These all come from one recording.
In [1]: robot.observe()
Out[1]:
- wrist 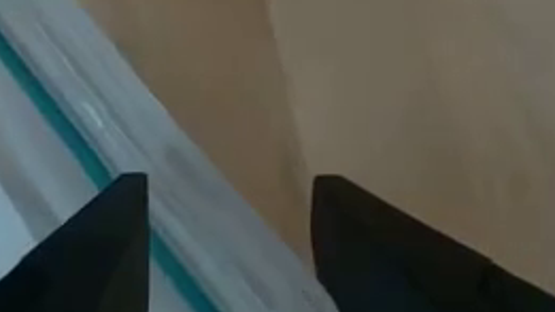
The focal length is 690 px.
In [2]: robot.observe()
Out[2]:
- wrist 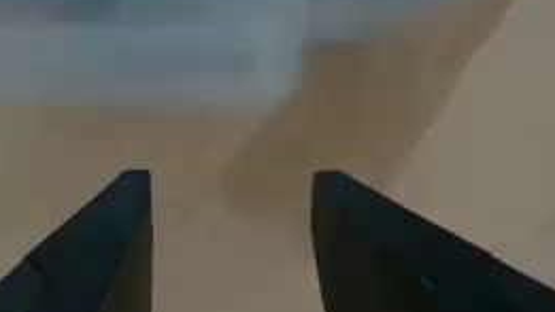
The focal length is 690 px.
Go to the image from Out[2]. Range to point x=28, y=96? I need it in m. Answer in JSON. {"estimate_m": 0.257}
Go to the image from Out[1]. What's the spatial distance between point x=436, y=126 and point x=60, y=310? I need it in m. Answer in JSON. {"estimate_m": 0.166}
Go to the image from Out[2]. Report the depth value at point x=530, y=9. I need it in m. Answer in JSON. {"estimate_m": 0.276}
